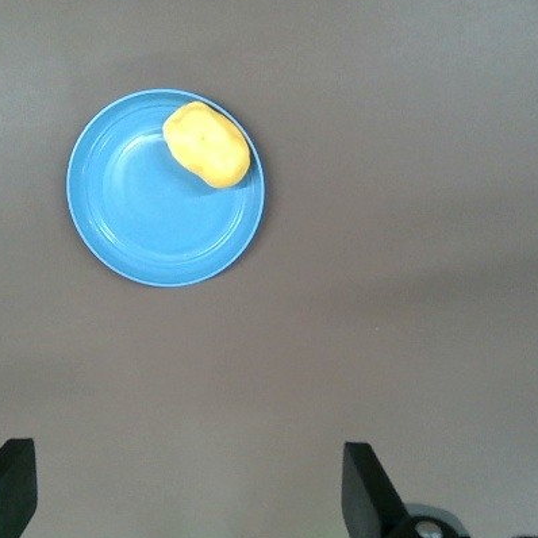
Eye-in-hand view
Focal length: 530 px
Suppose a robot drags the light-blue plate at 166,230 a little to the left. Relative to the image, is that toward the centre or away from the centre?
1: toward the centre
2: away from the centre
2: away from the centre
To lose sight of the light-blue plate at 166,230 as quickly as possible by panning, which way should the camera go, left or right?
1: left
2: right
2: right
A case fits the lumpy yellow potato snugly. Would there be room to spare if the light-blue plate at 166,230 were put in it instead?
1: yes
2: no
2: no
